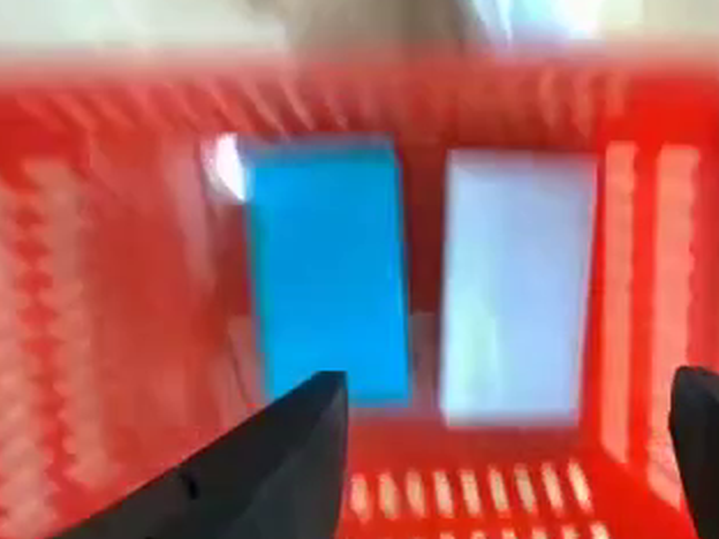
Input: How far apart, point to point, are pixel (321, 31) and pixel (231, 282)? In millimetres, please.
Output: Straight line: 68 millimetres.
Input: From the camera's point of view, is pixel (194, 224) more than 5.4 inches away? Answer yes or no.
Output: yes
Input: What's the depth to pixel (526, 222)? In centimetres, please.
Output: About 17.3 centimetres from the camera.
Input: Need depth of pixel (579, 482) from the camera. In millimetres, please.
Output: Estimated at 189 millimetres.
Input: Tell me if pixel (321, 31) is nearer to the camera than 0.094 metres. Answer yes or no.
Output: no
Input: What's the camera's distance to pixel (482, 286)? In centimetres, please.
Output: About 17.5 centimetres.
